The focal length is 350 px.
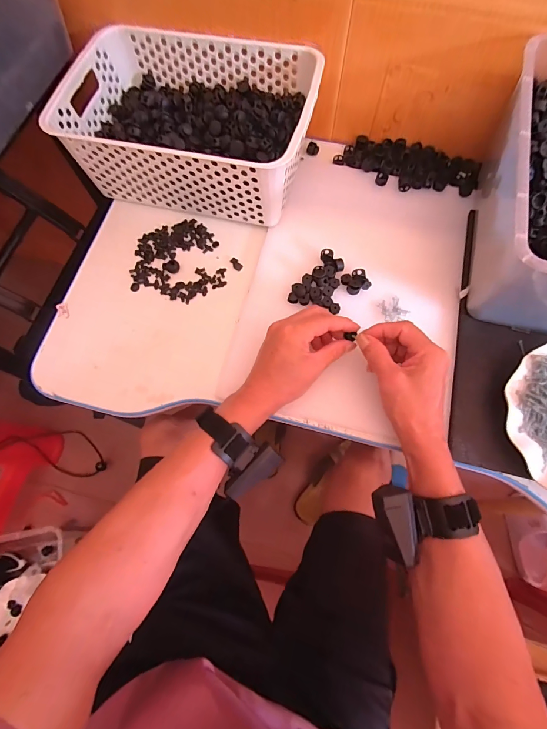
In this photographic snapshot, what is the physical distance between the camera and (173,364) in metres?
0.435

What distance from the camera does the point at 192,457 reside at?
332 millimetres

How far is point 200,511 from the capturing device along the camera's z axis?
33.1 centimetres

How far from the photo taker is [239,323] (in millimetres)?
440

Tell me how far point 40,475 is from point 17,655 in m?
0.906

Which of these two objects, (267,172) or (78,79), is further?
(78,79)

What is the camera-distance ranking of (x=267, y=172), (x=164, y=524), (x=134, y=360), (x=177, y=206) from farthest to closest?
(x=177, y=206) > (x=134, y=360) > (x=267, y=172) > (x=164, y=524)

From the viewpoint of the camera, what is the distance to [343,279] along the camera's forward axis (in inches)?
17.49

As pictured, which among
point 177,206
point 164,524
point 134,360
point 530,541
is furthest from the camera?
point 530,541

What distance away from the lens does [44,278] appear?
23.81 inches

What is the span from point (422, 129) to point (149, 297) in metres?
0.455

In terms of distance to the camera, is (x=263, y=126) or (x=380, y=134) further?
(x=380, y=134)

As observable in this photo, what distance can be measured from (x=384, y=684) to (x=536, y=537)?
709 mm

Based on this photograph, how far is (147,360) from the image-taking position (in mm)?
437

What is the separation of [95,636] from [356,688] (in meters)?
0.345

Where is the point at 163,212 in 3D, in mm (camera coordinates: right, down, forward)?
(-156, -216, 495)

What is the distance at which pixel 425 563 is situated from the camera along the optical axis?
0.333m

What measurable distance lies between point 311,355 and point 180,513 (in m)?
0.196

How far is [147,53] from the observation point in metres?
0.486

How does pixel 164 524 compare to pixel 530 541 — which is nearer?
pixel 164 524

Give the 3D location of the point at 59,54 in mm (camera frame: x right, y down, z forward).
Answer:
(-279, -405, 454)

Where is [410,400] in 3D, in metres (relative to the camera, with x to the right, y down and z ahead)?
(0.132, 0.035, 0.335)

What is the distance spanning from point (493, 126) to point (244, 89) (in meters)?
0.346
